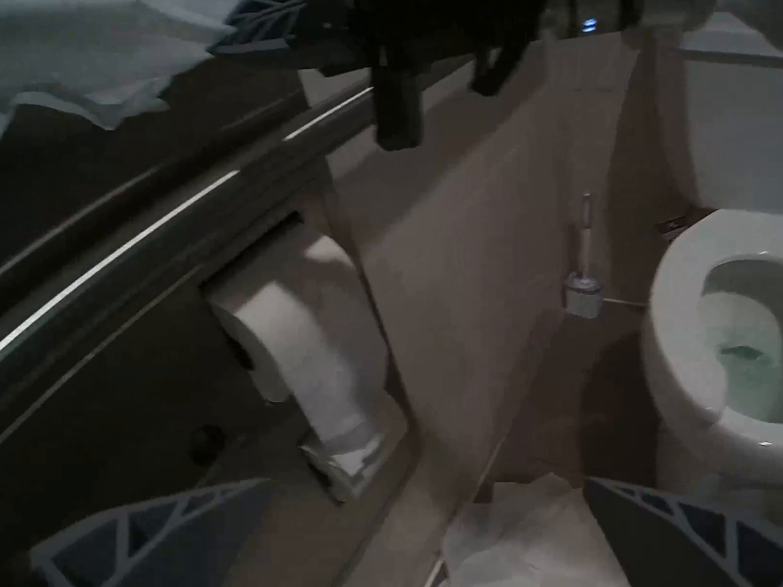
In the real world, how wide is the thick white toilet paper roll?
approximately 12.8 cm
